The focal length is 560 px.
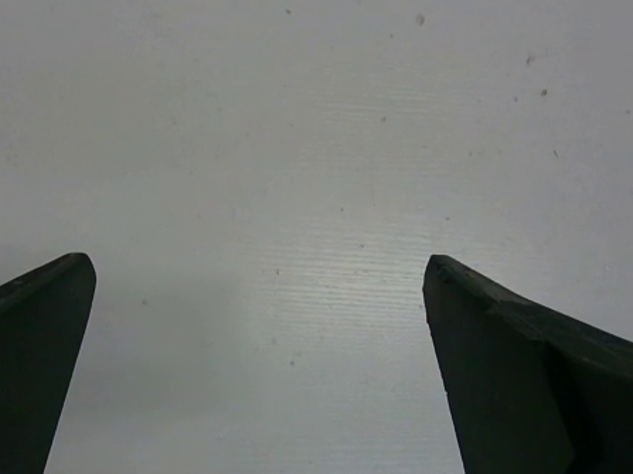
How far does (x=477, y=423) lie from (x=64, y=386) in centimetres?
9.4

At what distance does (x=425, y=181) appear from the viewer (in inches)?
15.18

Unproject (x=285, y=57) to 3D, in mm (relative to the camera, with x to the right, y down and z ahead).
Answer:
(-21, -123, 373)

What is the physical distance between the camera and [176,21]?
359 mm

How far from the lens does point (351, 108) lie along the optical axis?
0.379 meters

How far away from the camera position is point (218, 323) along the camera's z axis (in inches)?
13.61

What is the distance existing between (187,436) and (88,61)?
9.63 inches

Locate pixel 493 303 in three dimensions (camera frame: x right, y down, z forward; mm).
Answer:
(34, 13, 109)

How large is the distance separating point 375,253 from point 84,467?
0.221 metres

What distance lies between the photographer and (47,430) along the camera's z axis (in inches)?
4.75

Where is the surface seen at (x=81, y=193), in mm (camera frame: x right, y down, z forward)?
(-147, -27, 334)

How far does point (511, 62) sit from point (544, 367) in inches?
14.69

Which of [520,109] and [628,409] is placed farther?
[520,109]

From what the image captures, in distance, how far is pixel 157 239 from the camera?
34.2 centimetres

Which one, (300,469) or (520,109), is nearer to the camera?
(300,469)

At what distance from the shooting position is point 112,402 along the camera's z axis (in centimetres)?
32.8

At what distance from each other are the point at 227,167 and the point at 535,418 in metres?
0.291

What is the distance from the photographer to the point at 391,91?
387mm

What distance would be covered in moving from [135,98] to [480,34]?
0.254 metres

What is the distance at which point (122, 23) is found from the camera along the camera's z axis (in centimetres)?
35.0

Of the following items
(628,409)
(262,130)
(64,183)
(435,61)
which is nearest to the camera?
(628,409)

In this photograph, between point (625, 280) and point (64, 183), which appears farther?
point (625, 280)

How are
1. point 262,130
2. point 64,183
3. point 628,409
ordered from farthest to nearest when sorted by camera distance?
1. point 262,130
2. point 64,183
3. point 628,409
